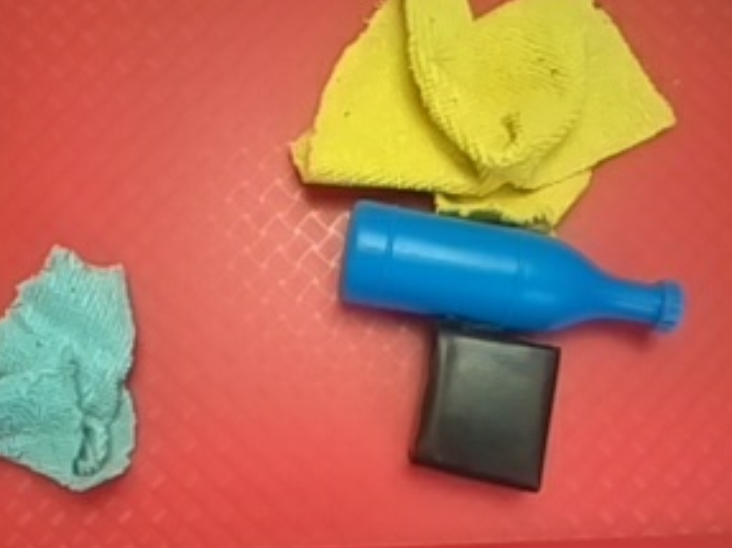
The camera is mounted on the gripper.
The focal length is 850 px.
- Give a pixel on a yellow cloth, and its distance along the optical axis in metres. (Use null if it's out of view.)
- (488,93), 0.28 m
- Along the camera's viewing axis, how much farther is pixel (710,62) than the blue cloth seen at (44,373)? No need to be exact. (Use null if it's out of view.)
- 0.06 m
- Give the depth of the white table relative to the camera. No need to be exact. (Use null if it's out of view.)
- null
